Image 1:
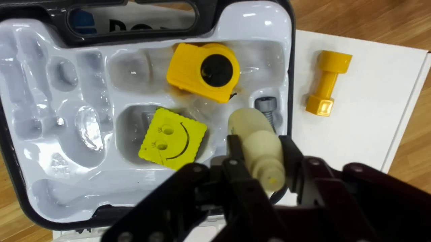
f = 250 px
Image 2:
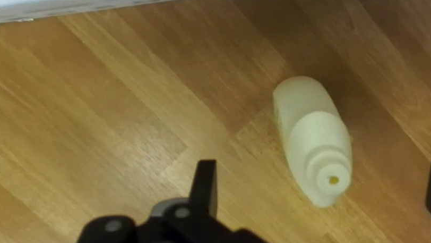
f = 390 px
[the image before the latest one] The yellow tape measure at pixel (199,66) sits 8.7 in from the camera.
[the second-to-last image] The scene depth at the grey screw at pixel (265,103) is 9.0 in.
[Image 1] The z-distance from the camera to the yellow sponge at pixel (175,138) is 8.8 in.
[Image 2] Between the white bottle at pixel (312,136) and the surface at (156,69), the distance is 4.4 in.
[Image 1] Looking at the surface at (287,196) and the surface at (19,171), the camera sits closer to the surface at (19,171).
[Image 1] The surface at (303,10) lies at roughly 13.9 in from the camera.
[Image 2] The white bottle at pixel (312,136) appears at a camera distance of 6.1 in.
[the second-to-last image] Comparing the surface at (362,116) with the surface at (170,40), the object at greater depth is the surface at (362,116).
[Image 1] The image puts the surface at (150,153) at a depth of 8.8 in.
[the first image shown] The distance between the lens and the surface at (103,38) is 8.2 in.
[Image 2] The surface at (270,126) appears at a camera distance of 9.2 in.
